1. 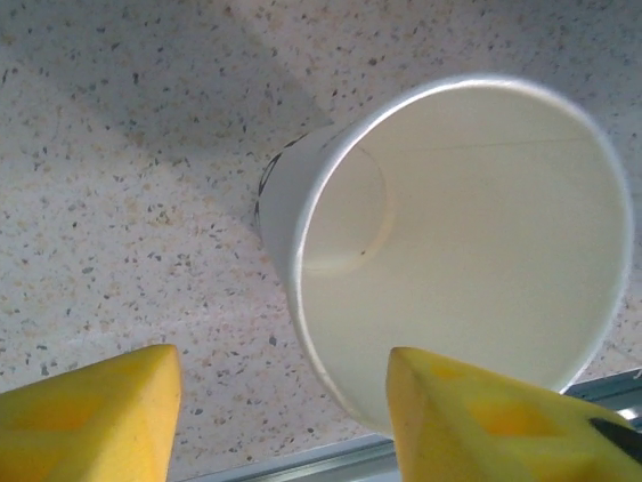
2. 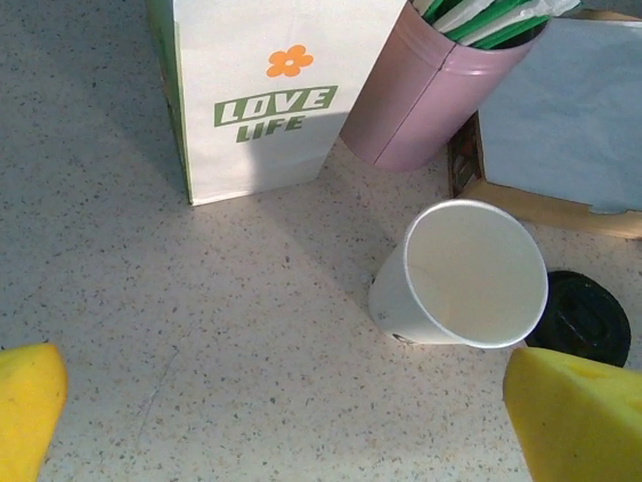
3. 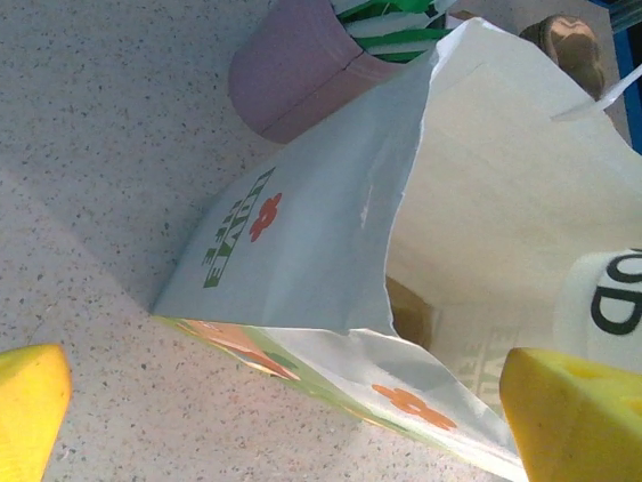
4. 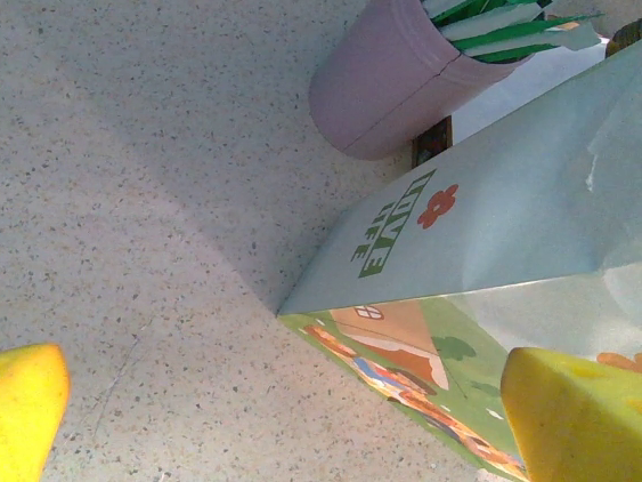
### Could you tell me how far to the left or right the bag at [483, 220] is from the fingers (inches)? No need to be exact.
right: 3 in

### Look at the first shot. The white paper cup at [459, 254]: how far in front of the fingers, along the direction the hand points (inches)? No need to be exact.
3 in

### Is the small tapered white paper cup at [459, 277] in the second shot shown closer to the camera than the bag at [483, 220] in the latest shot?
no

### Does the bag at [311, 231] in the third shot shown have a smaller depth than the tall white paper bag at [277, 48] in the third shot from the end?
yes

